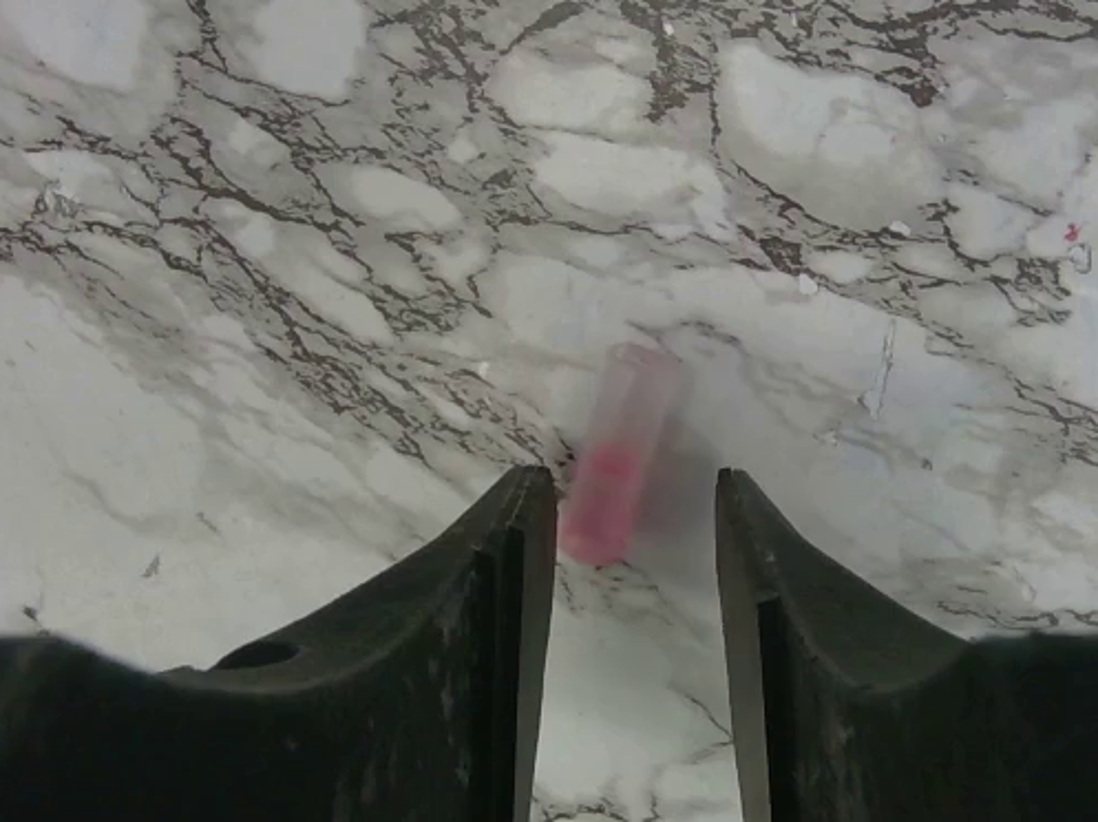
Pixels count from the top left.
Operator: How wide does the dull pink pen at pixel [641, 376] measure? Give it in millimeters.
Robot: 12 mm
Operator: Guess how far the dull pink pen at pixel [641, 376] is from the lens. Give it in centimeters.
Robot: 15.6 cm
